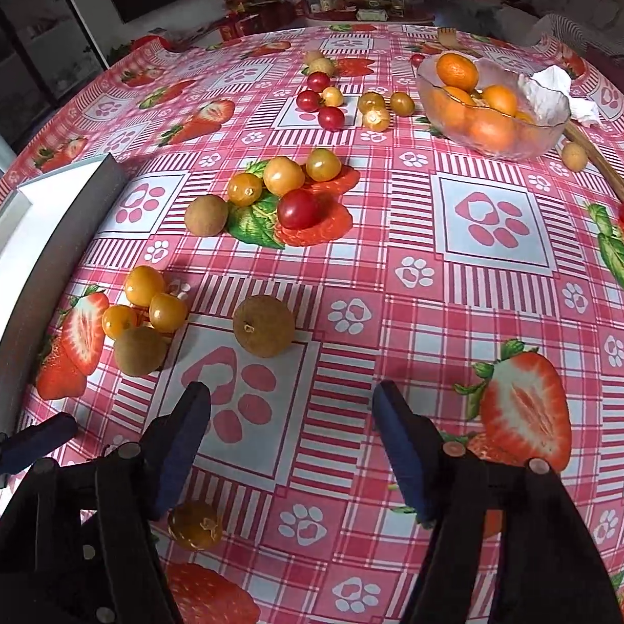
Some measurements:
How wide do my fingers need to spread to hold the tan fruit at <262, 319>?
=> 2.5 centimeters
